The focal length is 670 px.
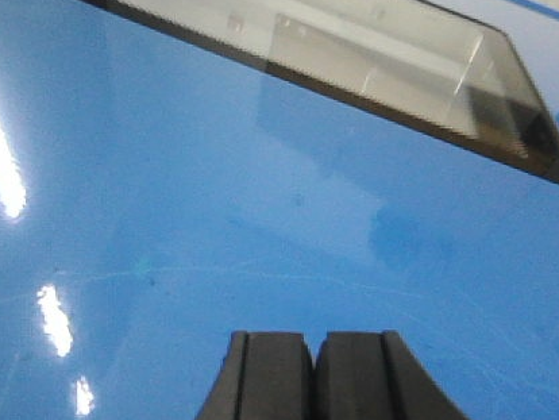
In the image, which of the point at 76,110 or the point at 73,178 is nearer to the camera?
the point at 73,178

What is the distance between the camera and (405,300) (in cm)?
27.7

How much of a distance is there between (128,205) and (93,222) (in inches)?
0.84

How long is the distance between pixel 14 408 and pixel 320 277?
0.128 meters

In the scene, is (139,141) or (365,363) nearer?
(365,363)

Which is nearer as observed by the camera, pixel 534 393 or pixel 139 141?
pixel 534 393

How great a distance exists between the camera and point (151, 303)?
0.242m

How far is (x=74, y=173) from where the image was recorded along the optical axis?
29.7cm

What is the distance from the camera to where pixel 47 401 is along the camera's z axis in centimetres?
20.7

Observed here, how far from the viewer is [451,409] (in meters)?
0.093

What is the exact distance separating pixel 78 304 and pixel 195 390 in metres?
0.050

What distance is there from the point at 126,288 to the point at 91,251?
20mm

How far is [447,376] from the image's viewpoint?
0.247 m

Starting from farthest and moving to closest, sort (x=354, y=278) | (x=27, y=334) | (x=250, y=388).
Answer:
(x=354, y=278) > (x=27, y=334) > (x=250, y=388)

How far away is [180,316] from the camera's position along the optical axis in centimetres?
24.0

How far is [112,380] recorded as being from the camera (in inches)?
8.59

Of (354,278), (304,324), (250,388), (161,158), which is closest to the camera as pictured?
(250,388)

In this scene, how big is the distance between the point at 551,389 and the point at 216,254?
14.2 cm

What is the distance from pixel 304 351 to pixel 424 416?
0.024 m

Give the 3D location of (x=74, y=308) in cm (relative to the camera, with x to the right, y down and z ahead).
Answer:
(-6.9, 3.4, 23.2)

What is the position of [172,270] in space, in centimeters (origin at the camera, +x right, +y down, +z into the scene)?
(-4.0, 2.3, 25.5)

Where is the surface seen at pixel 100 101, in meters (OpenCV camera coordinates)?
(-0.088, -0.053, 0.334)

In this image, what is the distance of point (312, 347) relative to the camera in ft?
0.801
